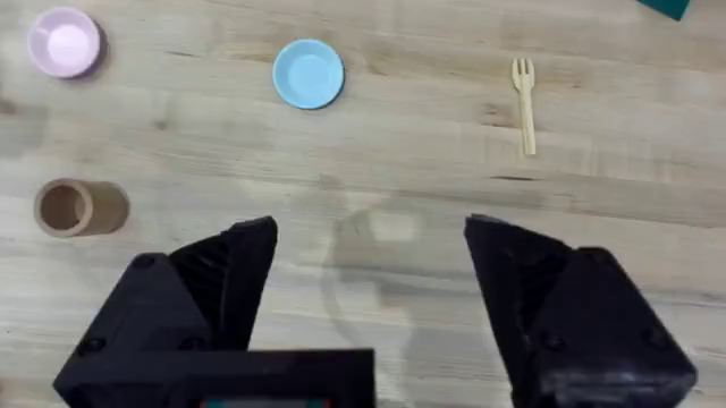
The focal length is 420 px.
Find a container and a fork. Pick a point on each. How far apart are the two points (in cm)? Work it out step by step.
Container: pixel (78, 209), depth ≈ 44.3 cm
Fork: pixel (524, 102), depth ≈ 47.9 cm
Offset in the image plane ≈ 50.5 cm
Depth offset = 47.9 - 44.3 = 3.6 cm
Total distance = √(offset in the image plane² + depth offset²) = √(50.5² + 3.6²) = 50.6 cm
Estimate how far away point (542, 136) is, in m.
0.482
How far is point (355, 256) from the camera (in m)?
0.470
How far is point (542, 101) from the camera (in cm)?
48.4
